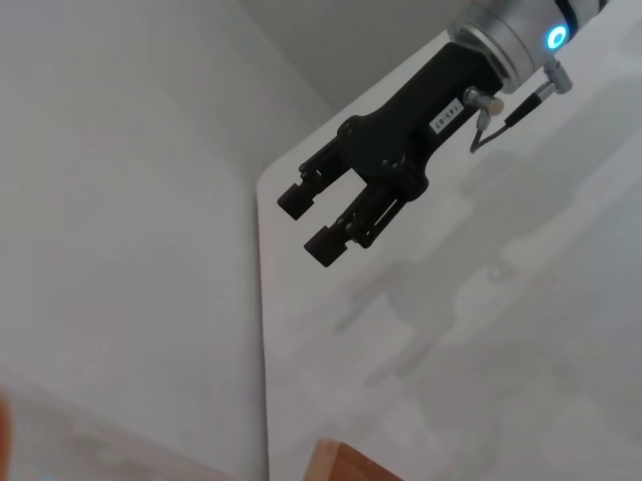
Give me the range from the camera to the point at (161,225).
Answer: It's about 0.53m away.
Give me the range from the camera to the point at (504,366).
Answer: It's about 0.37m away.
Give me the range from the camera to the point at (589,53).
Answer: It's about 0.46m away.
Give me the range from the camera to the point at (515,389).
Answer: It's about 0.36m away.
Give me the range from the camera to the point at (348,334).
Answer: It's about 0.47m away.
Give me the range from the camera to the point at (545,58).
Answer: It's about 0.30m away.
